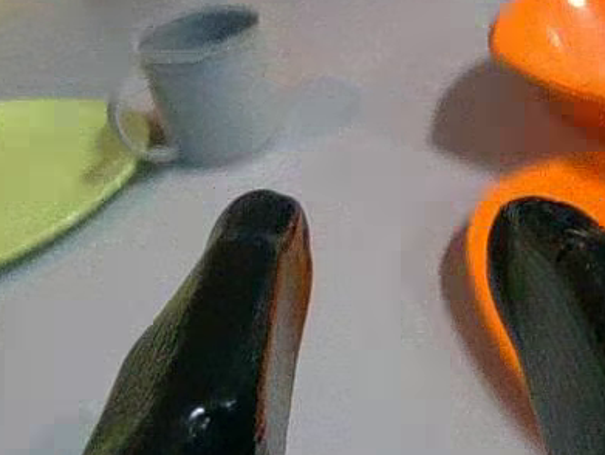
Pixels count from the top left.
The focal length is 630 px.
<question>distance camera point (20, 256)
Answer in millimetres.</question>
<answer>Approximately 345 mm.</answer>
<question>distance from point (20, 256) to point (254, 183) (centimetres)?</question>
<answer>About 12.8 cm, straight-line.</answer>
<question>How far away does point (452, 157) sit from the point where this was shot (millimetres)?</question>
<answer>Its depth is about 351 mm.</answer>
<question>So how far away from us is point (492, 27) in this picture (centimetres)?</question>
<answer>Roughly 35.2 cm from the viewpoint.</answer>
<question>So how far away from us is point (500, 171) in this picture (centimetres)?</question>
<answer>Roughly 33.2 cm from the viewpoint.</answer>
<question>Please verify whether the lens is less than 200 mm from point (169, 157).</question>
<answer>No.</answer>
